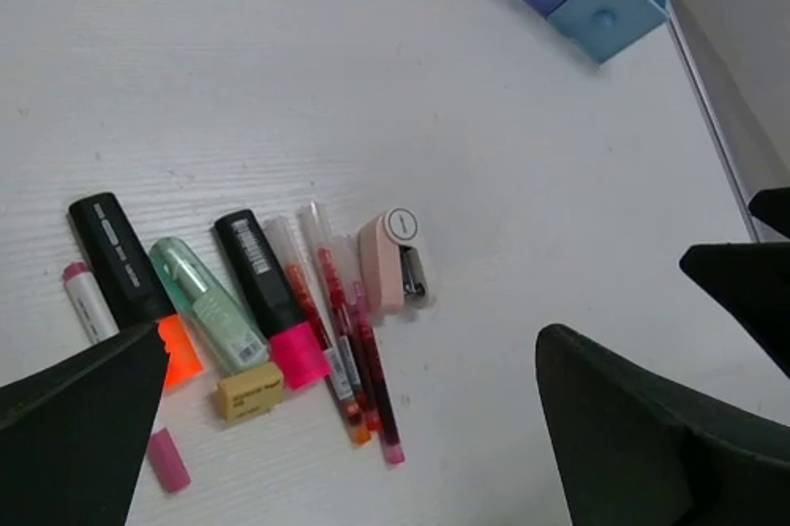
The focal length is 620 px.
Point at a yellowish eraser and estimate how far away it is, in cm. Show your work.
Pixel: (253, 390)
Edge pixels: (217, 405), (283, 380)
Apparent size = √((283 − 217)² + (405 − 380)²) = 71 px
Actual size ≈ 3.6 cm
Depth = focal length × actual size ÷ apparent size = 620 × 3.6 ÷ 71 = 31.4 cm
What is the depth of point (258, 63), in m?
0.39
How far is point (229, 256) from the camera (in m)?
0.34
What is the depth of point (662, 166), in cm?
59.2
